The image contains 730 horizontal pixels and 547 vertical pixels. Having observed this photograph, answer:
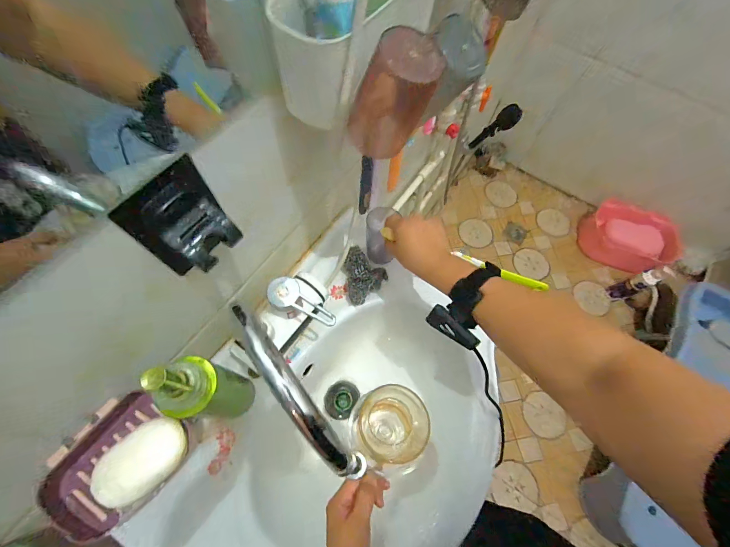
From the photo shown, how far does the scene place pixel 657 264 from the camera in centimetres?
139.1

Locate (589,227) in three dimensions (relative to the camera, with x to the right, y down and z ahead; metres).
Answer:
(1.052, -0.214, 1.496)

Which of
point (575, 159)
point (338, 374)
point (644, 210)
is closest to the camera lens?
point (338, 374)

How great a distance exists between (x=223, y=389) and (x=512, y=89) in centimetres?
179.2

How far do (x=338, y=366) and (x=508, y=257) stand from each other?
3.559 feet

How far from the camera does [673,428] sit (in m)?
0.23

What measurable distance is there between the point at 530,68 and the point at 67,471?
192.2 cm

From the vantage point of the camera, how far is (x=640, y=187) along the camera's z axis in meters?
1.28

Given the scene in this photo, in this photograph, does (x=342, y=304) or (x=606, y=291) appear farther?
(x=606, y=291)

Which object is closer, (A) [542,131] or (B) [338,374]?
(B) [338,374]

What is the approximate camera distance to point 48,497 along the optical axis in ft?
1.04

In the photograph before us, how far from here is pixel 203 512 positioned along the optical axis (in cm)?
43.0

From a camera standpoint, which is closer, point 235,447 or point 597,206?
point 235,447

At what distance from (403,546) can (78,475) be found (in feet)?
1.33

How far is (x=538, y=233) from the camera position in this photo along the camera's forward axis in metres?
1.57

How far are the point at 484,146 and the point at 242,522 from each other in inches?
69.92

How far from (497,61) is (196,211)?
1835 mm

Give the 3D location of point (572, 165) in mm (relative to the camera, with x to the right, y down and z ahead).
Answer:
(951, -494, 1465)

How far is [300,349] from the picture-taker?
20.81 inches

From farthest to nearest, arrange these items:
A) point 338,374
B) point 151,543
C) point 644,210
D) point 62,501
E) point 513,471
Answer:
1. point 644,210
2. point 338,374
3. point 513,471
4. point 151,543
5. point 62,501

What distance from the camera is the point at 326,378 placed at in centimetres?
62.4

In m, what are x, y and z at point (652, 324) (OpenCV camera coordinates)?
(1.202, 0.213, 1.337)

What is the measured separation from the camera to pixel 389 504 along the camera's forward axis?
0.47 metres
